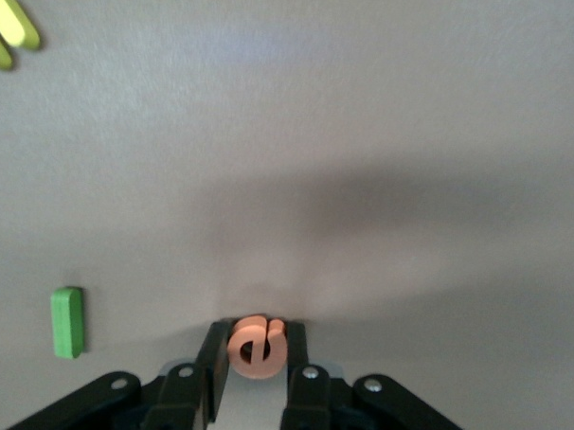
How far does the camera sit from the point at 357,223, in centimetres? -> around 14.9 cm
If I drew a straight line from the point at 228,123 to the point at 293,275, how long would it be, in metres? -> around 0.067 m
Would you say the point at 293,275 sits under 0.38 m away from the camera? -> yes
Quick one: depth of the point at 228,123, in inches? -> around 5.6 in
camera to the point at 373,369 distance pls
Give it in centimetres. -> around 16.3 cm
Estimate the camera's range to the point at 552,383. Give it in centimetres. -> around 16.0 cm
